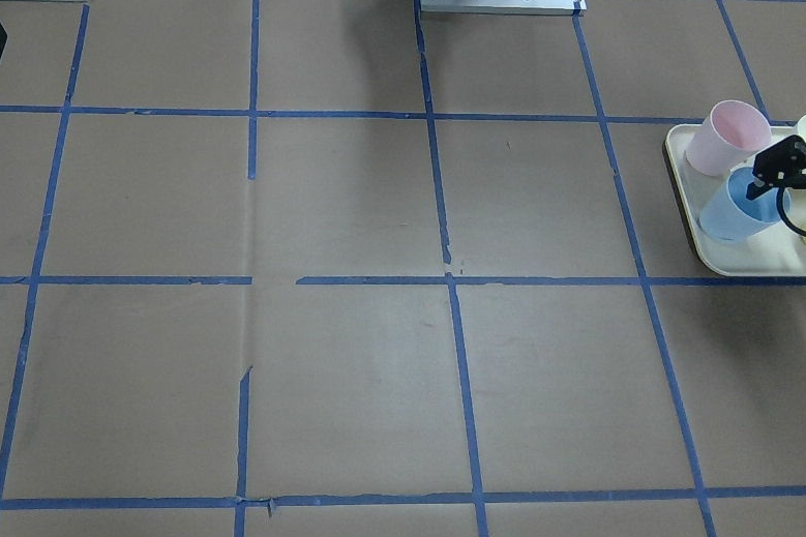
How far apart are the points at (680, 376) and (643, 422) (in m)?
0.076
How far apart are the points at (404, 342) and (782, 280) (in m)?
0.475
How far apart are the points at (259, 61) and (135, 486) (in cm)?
56.2
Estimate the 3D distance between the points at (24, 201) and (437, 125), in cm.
54.2
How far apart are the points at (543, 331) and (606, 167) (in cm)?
25.5
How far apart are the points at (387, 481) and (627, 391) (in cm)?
29.1
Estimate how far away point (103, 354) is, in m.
0.801
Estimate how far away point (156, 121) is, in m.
0.957
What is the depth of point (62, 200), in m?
0.896
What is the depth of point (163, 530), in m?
0.718
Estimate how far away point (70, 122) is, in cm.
94.9
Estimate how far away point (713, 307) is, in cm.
86.5
